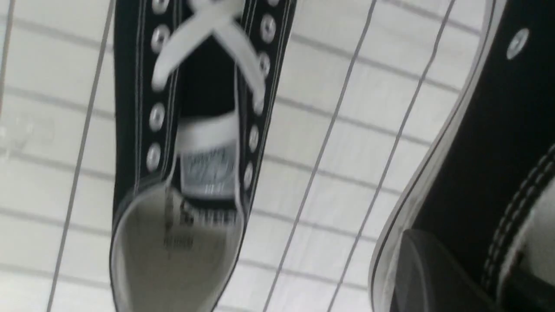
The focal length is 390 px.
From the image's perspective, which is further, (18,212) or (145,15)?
(18,212)

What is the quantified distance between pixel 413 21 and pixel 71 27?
200 millimetres

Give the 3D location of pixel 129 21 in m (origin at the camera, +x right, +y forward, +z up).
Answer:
(-0.067, 0.176, 0.062)

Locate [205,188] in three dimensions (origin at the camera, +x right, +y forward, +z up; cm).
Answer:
(-3.2, 16.7, -1.2)

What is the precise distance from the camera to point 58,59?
222 mm

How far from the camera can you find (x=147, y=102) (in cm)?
17.1

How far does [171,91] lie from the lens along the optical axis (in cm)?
16.6

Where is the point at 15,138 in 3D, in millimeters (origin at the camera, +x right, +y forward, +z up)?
(-154, 230, 13)

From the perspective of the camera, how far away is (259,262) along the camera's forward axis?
273 mm

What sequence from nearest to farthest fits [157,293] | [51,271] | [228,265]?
[228,265] → [157,293] → [51,271]

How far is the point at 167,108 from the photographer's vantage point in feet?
0.548

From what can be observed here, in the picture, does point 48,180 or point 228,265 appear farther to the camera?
point 48,180

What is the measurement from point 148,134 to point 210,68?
4.0 centimetres

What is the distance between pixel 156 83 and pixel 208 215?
0.061 meters

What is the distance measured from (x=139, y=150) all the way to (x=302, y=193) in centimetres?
12.1

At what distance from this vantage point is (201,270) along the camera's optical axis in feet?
0.801

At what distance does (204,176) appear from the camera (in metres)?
0.167

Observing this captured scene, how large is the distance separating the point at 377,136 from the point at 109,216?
180 mm

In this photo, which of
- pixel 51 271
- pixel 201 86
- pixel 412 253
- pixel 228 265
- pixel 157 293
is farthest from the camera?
pixel 51 271

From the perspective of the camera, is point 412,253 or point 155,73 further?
point 155,73

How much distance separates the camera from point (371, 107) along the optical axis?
0.254 metres

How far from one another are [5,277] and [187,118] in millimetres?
188

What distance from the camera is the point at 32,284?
25.6cm
